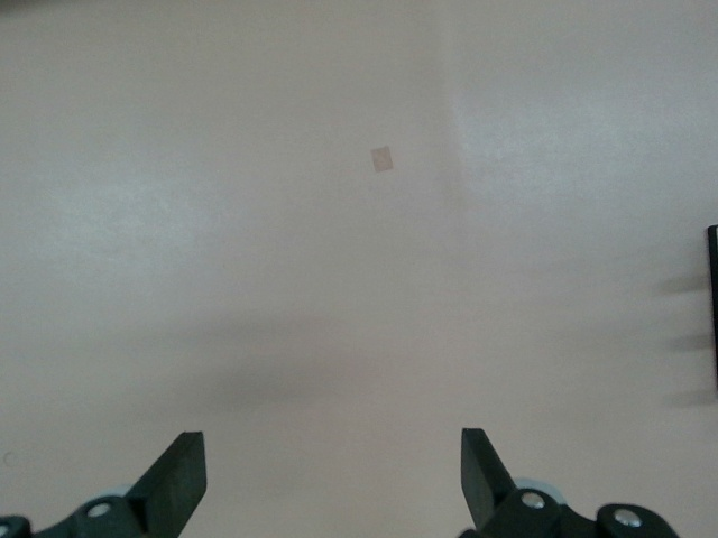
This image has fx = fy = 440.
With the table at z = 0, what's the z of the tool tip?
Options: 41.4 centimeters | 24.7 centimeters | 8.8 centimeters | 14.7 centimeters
41.4 centimeters
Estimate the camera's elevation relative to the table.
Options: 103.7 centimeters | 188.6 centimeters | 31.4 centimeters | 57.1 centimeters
57.1 centimeters
